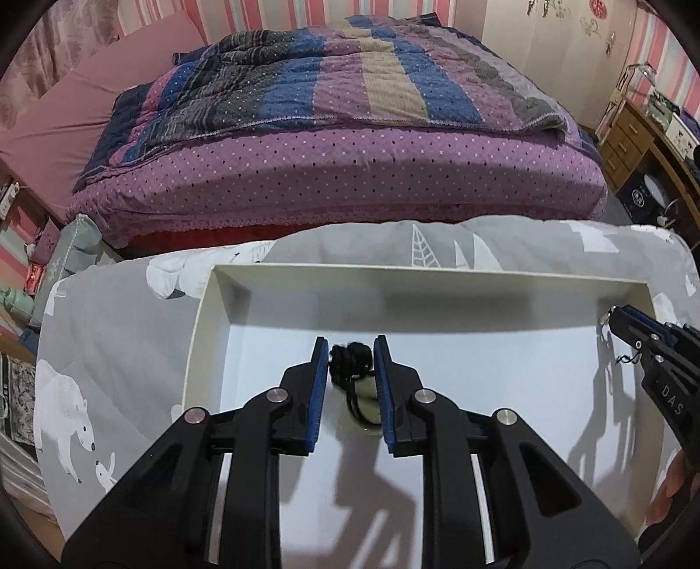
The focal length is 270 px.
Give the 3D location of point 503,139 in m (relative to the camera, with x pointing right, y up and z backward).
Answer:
(0.459, 0.416, -0.633)

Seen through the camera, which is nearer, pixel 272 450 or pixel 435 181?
pixel 272 450

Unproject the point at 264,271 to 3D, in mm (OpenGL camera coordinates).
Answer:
(-44, 4, -136)

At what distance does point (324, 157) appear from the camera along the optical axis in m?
0.64

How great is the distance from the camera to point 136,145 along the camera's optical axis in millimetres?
693

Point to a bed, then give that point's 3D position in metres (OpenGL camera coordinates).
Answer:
(341, 144), at (-0.022, 0.352, -0.644)

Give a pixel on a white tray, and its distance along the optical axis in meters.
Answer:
[205,323], 0.127 meters

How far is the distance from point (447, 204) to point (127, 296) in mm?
803

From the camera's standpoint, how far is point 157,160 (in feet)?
2.20

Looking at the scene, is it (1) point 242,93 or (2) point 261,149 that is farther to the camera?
(1) point 242,93

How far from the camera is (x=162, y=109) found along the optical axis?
0.78 meters

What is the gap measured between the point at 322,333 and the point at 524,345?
12.6 centimetres

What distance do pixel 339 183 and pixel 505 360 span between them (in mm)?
653

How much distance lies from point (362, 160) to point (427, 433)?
26.58 inches

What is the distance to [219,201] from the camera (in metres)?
0.72

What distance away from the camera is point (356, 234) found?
17.4 centimetres

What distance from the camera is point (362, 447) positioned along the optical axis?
12.1 cm

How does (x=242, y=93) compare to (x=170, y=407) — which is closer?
(x=170, y=407)

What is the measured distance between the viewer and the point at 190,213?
29.38 inches

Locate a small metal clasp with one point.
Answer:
(607,316)
